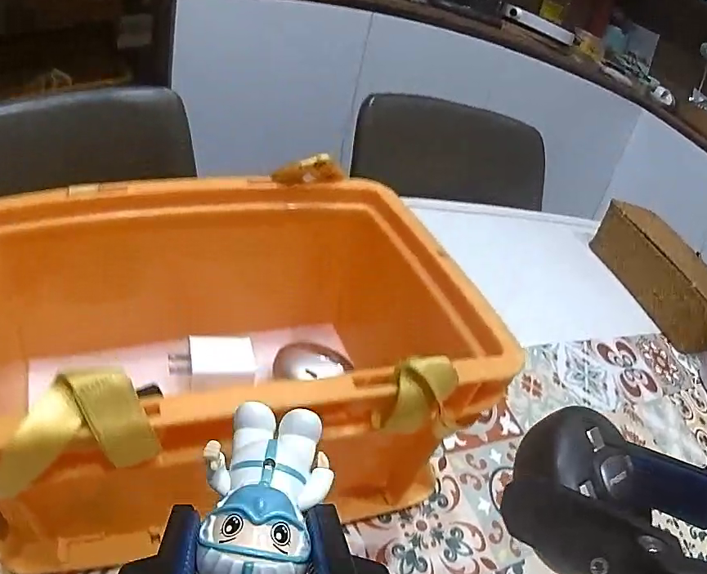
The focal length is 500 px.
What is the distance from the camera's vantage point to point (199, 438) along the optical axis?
0.189 m

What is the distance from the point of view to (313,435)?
12.5 centimetres

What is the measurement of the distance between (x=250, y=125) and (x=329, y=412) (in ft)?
2.818

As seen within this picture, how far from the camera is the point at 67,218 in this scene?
277 mm

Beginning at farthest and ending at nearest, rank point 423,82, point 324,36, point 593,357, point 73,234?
point 423,82 → point 324,36 → point 593,357 → point 73,234

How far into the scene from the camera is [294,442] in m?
0.120

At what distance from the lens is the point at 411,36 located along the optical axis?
1.000 m

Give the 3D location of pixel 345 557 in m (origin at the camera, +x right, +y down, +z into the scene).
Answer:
(0.000, 0.054, 0.091)

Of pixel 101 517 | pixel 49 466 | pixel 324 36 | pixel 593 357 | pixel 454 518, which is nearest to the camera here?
pixel 49 466

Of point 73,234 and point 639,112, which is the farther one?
point 639,112

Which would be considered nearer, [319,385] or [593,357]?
[319,385]

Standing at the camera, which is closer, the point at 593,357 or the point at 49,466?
the point at 49,466

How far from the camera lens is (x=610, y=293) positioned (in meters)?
0.693

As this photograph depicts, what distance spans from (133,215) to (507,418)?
1.124ft

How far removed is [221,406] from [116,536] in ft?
0.451

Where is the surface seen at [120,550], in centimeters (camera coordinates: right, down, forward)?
(-12.8, 14.6, 23.1)

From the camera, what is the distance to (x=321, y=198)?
35.4 cm

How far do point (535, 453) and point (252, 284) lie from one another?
0.273 metres

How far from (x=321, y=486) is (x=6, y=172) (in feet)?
1.926

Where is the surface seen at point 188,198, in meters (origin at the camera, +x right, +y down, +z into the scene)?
(-0.103, -0.060, 0.310)

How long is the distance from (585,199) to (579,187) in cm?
8.8

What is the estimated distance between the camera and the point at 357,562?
90mm

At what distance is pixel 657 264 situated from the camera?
2.185ft
